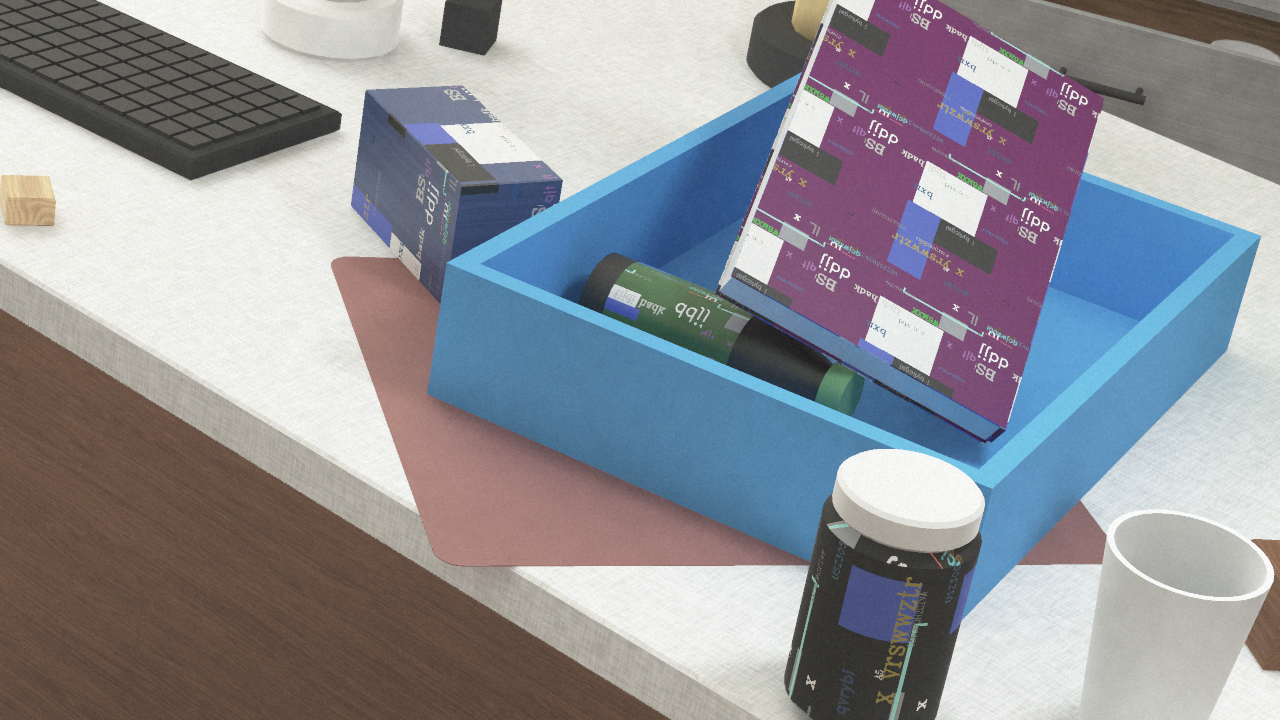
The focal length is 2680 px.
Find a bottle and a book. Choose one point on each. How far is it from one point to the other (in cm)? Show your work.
Bottle: at (716, 330), depth ≈ 138.5 cm
Book: at (916, 206), depth ≈ 141.5 cm
Offset across the image ≈ 12.5 cm
Depth offset = 141.5 - 138.5 = 3.0 cm
Total distance = √(offset across the image² + depth offset²) = √(12.5² + 3.0²) = 12.9 cm
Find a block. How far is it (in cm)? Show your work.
Location: (470, 25)
Edges: (442, 20), (497, 28)
Span in pixels = √((497 - 442)² + (28 - 20)²) = 56 px
Real span ≈ 3.8 cm
Depth = focal length · real span / span in pixels = 2680 · 3.8 / 56 = 181.9 cm
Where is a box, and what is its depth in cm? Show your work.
Location: (443, 176)
Edges: (372, 227), (495, 116)
Span in pixels = √((495 - 372)² + (227 - 116)²) = 166 px
Real span ≈ 9.5 cm
Depth = focal length · real span / span in pixels = 2680 · 9.5 / 166 = 153.4 cm
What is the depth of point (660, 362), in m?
1.288
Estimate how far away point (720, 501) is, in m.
1.297
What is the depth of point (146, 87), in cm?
161.2
